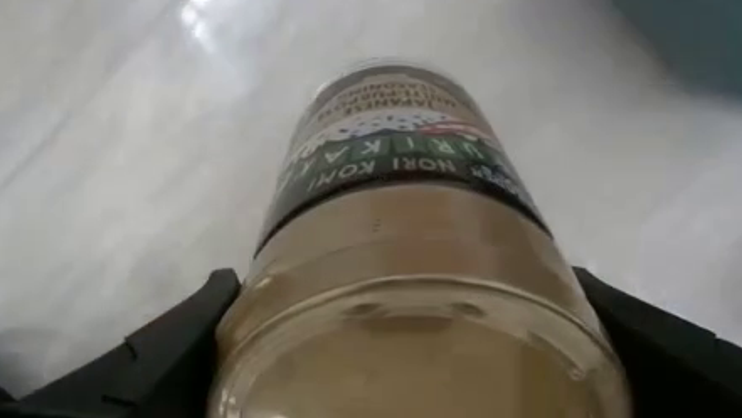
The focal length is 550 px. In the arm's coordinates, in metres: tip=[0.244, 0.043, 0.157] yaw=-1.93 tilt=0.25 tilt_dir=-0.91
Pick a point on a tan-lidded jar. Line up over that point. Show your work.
Tan-lidded jar: pixel (419, 381)
Spot straight below the gripper: (398, 299)
Error right in the picture ≈ -0.006 m (as if seen from straight overhead; perspective puts the point's pixel right of the landing spot)
Error up in the picture ≈ 0.001 m
Picture right, in the arm's axes = (cos(yaw), sin(yaw)) = (cos(-1.93), sin(-1.93)) = (-0.352, -0.936)
Picture up, in the arm's axes = (-sin(yaw), cos(yaw)) = (0.936, -0.352)
Move = error right * picture right + error up * picture up = -0.006 * (-0.352, -0.936) + 0.001 * (0.936, -0.352) = (0.003, 0.005) m
Target = tip + move = (0.244, 0.043) + (0.003, 0.005) = (0.247, 0.048) m
Distance to move = sqrt(0.003^2 + 0.005^2) = 0.006 m
Lined up before the move (within 0.02 m)? 0.006 < 0.02, so yes
